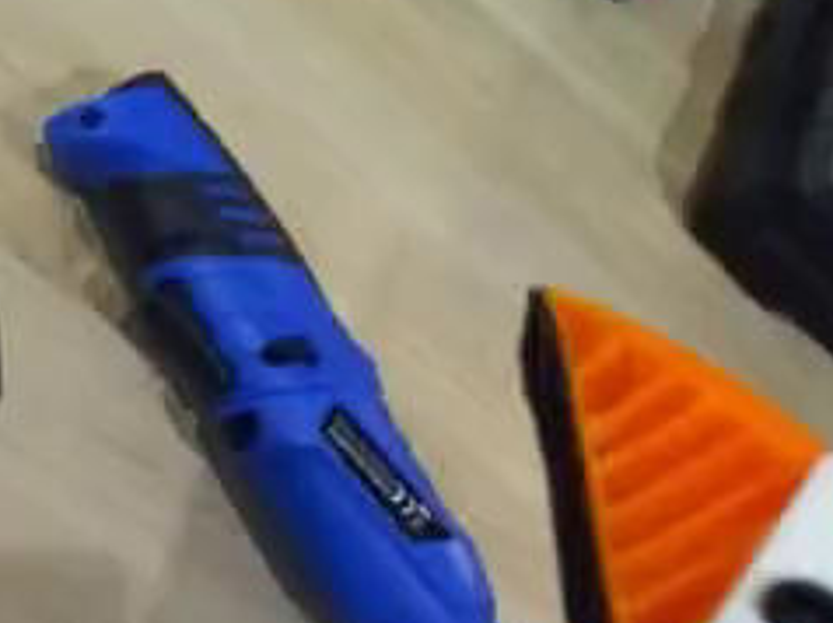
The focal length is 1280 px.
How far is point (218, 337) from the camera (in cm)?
33.8
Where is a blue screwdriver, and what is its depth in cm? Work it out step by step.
Position in the image: (271, 372)
Edges: (225, 471), (378, 386)
Size in the image = √((378 - 225)² + (471 - 386)²) = 175 px
Physical size ≈ 4.7 cm
Depth = focal length · physical size / size in the image = 1280 · 4.7 / 175 = 34.4 cm
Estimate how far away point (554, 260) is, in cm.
45.3
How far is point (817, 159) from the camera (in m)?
0.442
